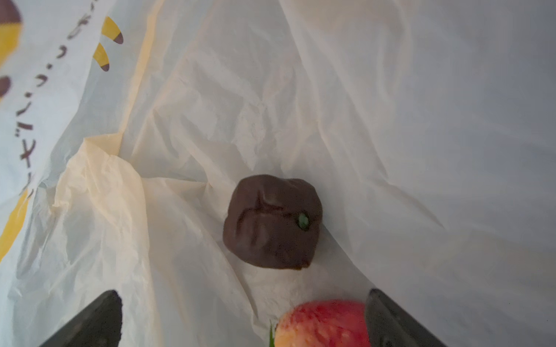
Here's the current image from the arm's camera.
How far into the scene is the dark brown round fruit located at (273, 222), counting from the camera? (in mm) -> About 144 mm
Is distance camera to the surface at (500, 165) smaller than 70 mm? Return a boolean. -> False
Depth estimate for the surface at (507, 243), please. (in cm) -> About 14.3 cm
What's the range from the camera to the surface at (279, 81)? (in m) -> About 0.212 m
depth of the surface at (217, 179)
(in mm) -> About 206 mm
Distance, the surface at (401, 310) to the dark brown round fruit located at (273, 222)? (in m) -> About 0.072 m
